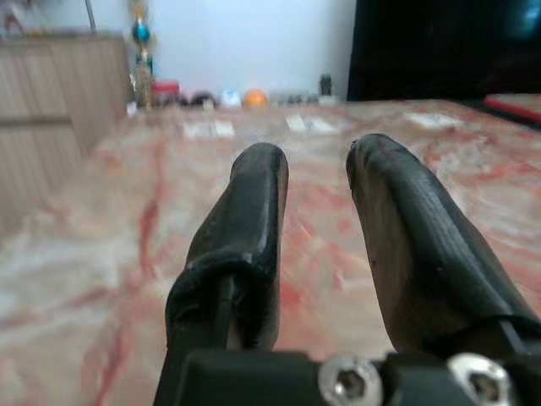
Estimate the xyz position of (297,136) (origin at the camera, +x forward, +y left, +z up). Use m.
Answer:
(0.685, -0.059, 0.124)

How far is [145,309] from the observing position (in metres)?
0.264

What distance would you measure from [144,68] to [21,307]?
3.857 ft

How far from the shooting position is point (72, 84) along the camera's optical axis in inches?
33.45

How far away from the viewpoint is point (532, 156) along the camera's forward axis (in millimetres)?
563

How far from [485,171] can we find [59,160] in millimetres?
966

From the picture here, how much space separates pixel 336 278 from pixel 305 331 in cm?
6.5

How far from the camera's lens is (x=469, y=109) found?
90.8 centimetres

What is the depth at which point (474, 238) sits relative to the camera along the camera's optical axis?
64 millimetres

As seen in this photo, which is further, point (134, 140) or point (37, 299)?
point (134, 140)

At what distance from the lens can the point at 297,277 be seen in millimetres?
296

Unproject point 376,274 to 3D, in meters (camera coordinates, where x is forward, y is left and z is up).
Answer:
(0.082, -0.026, -0.019)

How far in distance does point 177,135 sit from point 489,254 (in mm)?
680

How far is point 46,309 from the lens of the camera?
0.865 feet

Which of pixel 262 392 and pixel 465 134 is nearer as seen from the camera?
pixel 262 392

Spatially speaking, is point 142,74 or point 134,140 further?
point 142,74

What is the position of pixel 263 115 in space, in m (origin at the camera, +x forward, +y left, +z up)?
(0.846, 0.012, 0.207)

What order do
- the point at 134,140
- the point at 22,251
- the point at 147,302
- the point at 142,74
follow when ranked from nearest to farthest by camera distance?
the point at 147,302
the point at 22,251
the point at 134,140
the point at 142,74

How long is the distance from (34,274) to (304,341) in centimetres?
24.4

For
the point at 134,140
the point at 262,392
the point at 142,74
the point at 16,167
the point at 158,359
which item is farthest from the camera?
the point at 142,74

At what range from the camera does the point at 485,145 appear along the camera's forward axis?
0.622 m

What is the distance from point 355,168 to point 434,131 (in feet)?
2.344

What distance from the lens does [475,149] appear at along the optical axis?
0.597m
